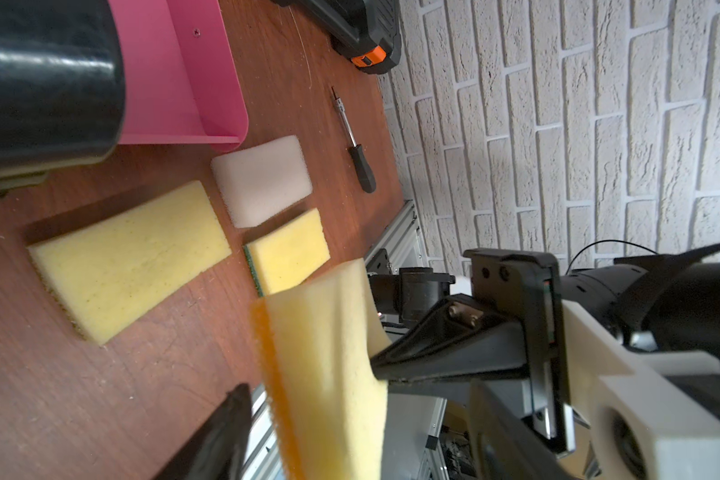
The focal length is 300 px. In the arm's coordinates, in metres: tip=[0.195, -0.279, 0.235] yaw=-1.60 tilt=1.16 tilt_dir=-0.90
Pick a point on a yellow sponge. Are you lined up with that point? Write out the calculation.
Yellow sponge: pixel (113, 267)
Going straight down, the gripper lands at: (87, 330)
Gap right in the picture: about 0.009 m
Gap up in the picture: about 0.038 m
Picture right, in the arm's axes = (cos(yaw), sin(yaw)) = (cos(-1.60), sin(-1.60)) = (-0.029, -1.000)
Picture up, in the arm's axes = (-sin(yaw), cos(yaw)) = (1.000, -0.029)
Move = gap right * picture right + gap up * picture up = 0.009 * (-0.029, -1.000) + 0.038 * (1.000, -0.029) = (0.038, -0.010) m
Goal = tip + move = (0.195, -0.279) + (0.038, -0.010) = (0.233, -0.289) m
Distance to move = sqrt(0.038^2 + (-0.010)^2) = 0.039 m
Lined up (within 0.02 m)? 0.039 >= 0.02, so no
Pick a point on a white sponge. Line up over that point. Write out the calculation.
White sponge: pixel (262, 175)
Going straight down, the gripper lands at: (87, 330)
Gap right in the picture: about 0.126 m
Gap up in the picture: about 0.130 m
Picture right, in the arm's axes = (cos(yaw), sin(yaw)) = (cos(-1.60), sin(-1.60)) = (-0.029, -1.000)
Picture up, in the arm's axes = (-sin(yaw), cos(yaw)) = (1.000, -0.029)
Move = gap right * picture right + gap up * picture up = 0.126 * (-0.029, -1.000) + 0.130 * (1.000, -0.029) = (0.126, -0.130) m
Goal = tip + move = (0.195, -0.279) + (0.126, -0.130) = (0.321, -0.409) m
Distance to move = sqrt(0.126^2 + (-0.130)^2) = 0.181 m
Lined up before moving (within 0.02 m)? 0.181 >= 0.02, so no
